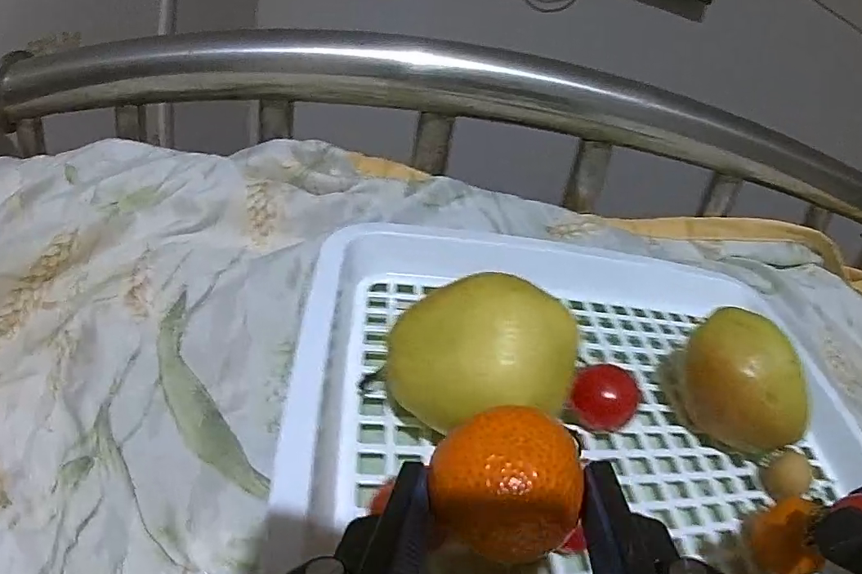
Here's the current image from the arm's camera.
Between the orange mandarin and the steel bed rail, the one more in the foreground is the orange mandarin.
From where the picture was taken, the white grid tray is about 0.203 m away.
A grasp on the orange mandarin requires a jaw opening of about 0.035 m.
